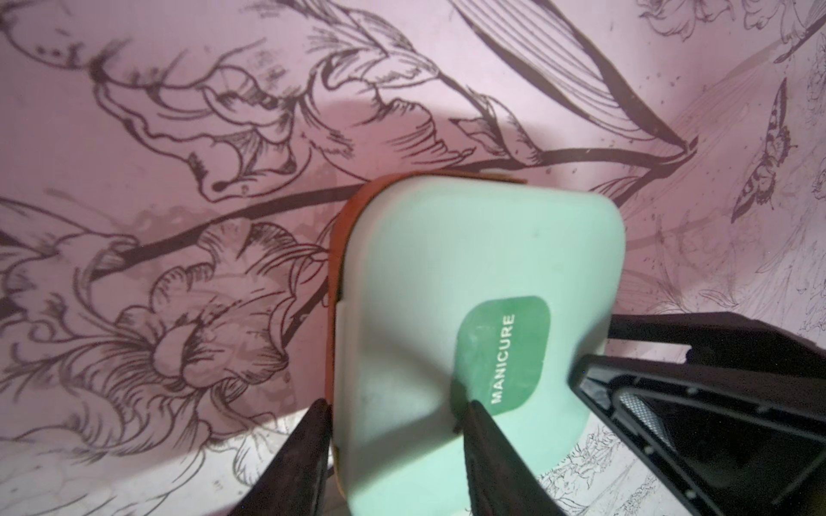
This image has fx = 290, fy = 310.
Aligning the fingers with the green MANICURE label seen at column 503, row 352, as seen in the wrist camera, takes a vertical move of 1.8 cm up.
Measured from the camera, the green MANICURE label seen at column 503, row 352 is 9.4 cm away.
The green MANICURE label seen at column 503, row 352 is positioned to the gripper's right.
